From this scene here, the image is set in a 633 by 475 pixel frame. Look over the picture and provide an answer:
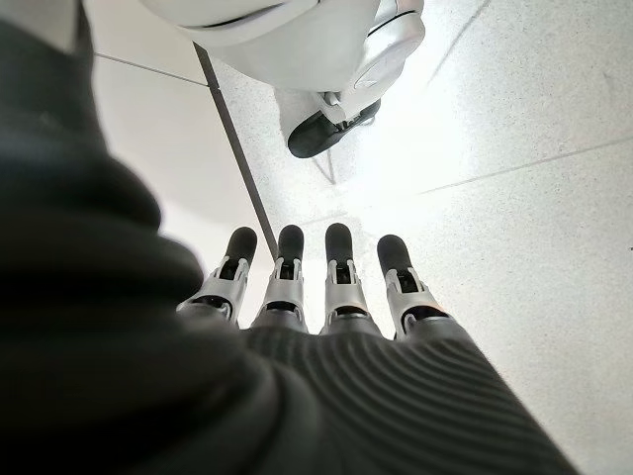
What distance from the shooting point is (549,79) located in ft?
1.474

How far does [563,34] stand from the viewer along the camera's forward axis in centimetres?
42.8

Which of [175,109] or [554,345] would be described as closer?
[175,109]

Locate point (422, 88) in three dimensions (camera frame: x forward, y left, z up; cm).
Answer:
(49.8, -22.2, 25.3)

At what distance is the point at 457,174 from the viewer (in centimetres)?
52.2

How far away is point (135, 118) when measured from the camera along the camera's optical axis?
0.329 metres

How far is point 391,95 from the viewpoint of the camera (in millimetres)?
512

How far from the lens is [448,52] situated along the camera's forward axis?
0.474 metres

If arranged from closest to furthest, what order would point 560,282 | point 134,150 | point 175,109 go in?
point 134,150, point 175,109, point 560,282

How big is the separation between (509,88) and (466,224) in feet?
0.743

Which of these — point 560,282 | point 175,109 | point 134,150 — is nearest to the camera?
point 134,150

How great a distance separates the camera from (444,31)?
467 millimetres

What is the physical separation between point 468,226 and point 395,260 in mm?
506

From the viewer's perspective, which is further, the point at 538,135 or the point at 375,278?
the point at 375,278

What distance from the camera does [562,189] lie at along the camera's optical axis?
0.486 meters

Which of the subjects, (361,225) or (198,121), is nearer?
(198,121)

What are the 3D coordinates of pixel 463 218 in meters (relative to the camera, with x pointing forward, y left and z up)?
(0.539, -0.315, 0.037)

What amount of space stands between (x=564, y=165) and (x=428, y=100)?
24.3 cm

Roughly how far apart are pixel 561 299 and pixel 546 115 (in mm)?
328

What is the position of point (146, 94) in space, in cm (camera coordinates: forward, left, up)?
(35.8, 17.5, 17.5)

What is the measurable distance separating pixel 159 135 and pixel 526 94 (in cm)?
55.2

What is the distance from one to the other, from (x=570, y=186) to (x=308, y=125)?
450 millimetres

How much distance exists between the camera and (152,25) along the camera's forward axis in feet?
1.315
